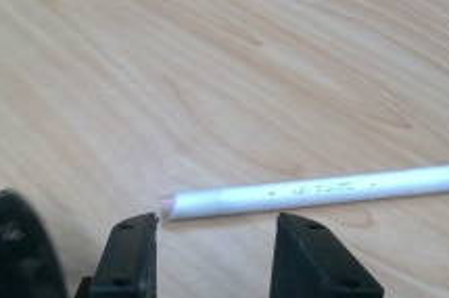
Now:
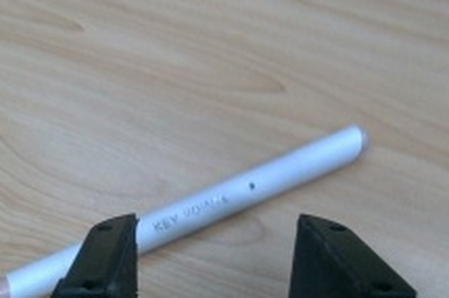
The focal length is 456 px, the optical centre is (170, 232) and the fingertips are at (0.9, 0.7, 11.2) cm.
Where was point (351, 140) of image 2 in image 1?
out of view
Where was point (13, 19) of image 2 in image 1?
[210, 25]
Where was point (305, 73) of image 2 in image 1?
[430, 120]
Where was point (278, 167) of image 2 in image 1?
[391, 179]
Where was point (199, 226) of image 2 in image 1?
[322, 203]
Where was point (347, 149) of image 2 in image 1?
out of view
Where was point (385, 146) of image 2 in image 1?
out of view
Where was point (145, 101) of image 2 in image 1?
[298, 107]
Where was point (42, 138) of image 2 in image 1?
[214, 112]
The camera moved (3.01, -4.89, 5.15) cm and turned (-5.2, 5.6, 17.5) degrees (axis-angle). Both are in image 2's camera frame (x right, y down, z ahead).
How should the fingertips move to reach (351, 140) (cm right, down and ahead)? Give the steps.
Same point in image 1: out of view, so can't triangulate
Depth by eye ≈ 16.4 cm
Right of the camera = (x - centre x) · depth / focal length = (351 - 170) · 16.4 / 456 = 6.5 cm
Down from the camera = (y - centre y) · depth / focal length = (140 - 232) · 16.4 / 456 = -3.3 cm
From the fingertips = (right, down, depth) - fingertips = (6.5, -3.3, 16.4) - (0.9, 0.7, 11.2) = (5.6, -4.0, 5.2) cm
Would the fingertips close on that exact spot? no
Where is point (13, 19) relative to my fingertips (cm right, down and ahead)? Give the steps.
Same point in image 1: (210, 25)
Lens distortion: small
Without the rotation = (210, 25) rotated by (5.2, -5.6, -17.5) degrees = (93, -23)
Shift in x = 93 - 13 = 80 px
Pixels from centre = 93 - 170 = -77 px
Depth = (focal length · move right - pixels from centre · move ahead) / shift = (456 · 3.01 - (-77) · 5.15) / 80 = (1372.56 - (-396.55)) / 80 = 1769.11 / 80 = 22.1 cm
Right of the camera ≈ -7.7 cm
Down from the camera ≈ -10.5 cm
From the fingertips = (right, down, depth) - fingertips = (-7.7, -10.5, 22.1) - (0.9, 0.7, 11.2) = (-8.6, -11.2, 10.9) cm
Would the fingertips close on that exact spot? no
